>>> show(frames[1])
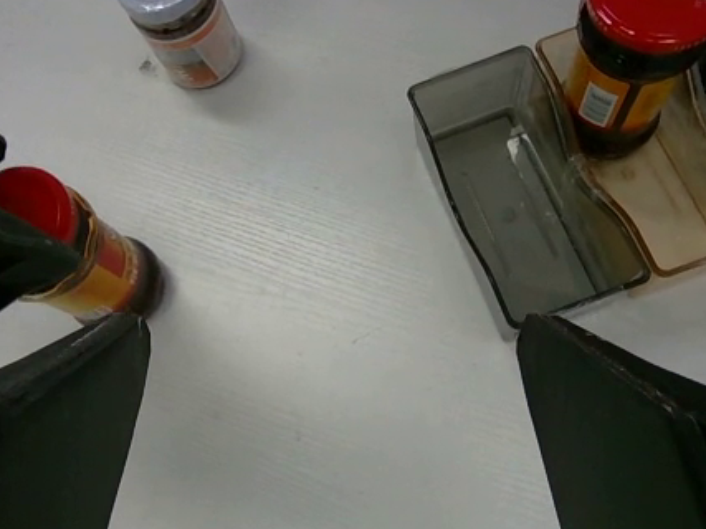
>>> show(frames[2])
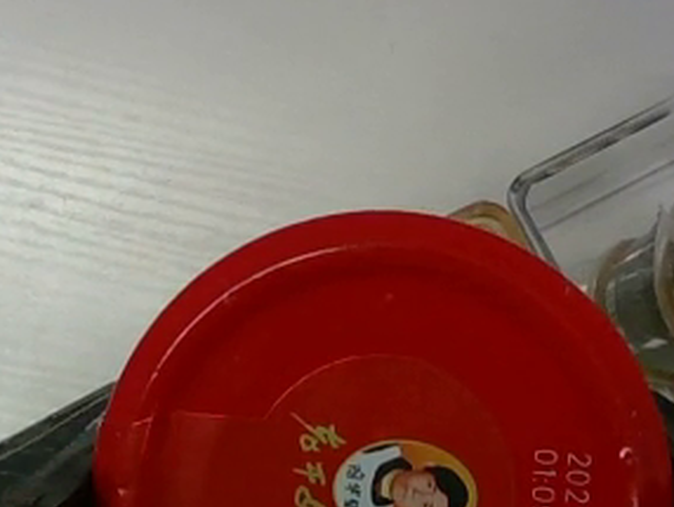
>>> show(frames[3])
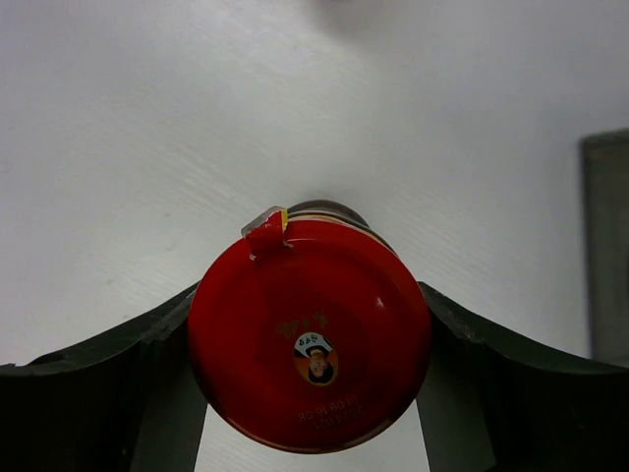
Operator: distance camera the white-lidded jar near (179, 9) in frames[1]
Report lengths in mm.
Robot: 401 mm
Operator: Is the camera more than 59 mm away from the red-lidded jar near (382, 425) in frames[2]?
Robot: yes
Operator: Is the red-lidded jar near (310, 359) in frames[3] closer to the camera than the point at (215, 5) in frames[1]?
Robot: yes
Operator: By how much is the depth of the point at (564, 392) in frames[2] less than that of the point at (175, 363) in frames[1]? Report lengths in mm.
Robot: 323 mm
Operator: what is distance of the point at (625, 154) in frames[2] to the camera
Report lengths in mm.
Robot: 252 mm
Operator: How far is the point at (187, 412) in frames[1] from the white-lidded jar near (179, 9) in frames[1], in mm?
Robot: 256 mm
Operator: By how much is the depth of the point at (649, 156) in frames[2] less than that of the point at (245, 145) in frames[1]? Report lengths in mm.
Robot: 215 mm
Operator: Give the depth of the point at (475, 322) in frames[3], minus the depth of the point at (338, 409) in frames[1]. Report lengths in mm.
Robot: -309 mm
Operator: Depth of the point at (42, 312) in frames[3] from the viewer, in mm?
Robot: 249 mm
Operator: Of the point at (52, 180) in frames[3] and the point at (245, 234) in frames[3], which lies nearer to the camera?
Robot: the point at (245, 234) in frames[3]
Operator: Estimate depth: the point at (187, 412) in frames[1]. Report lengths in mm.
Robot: 415 mm
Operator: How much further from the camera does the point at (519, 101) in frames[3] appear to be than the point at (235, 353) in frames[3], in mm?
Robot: 126 mm
